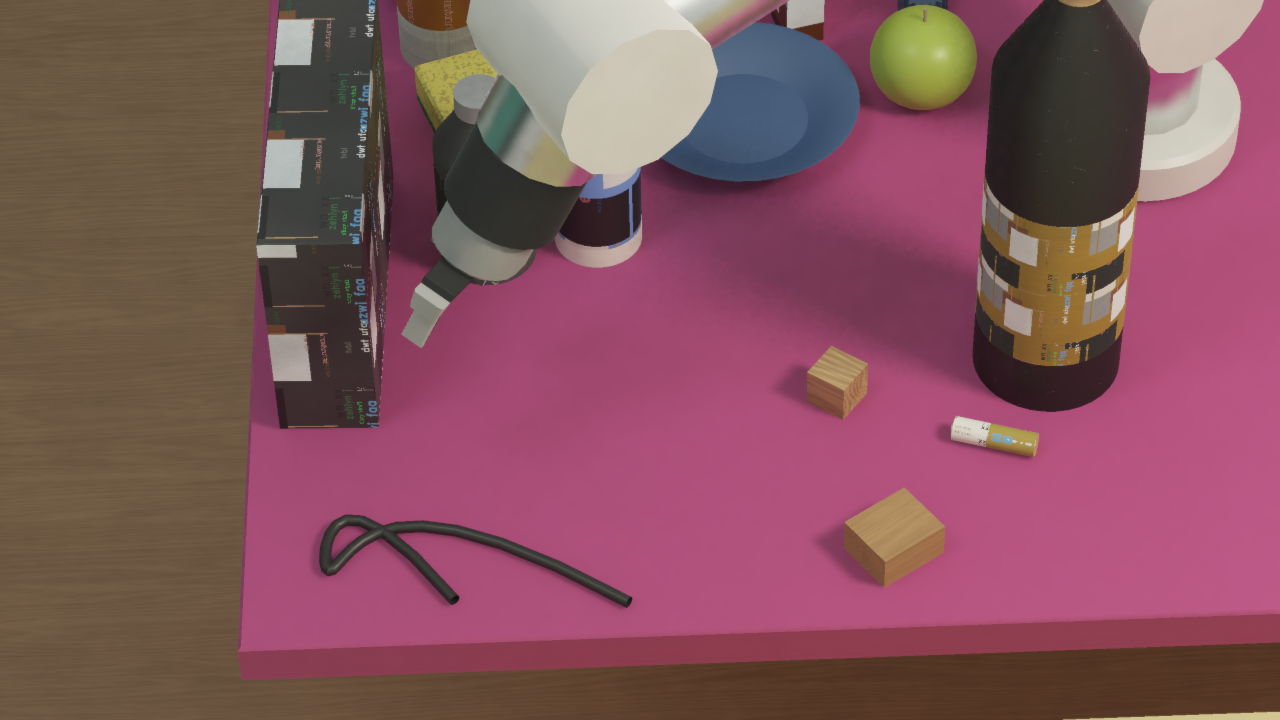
- Give the 3D distance separating the cube at x=837, y=382 and the battery at x=994, y=436.
- 0.10 meters
- Which is closer to where the photo was taken from, the box at x=326, y=214 or the point at x=176, y=311?
- the box at x=326, y=214
- What distance separates the cube at x=837, y=382 from the camera?
- 2.27 meters
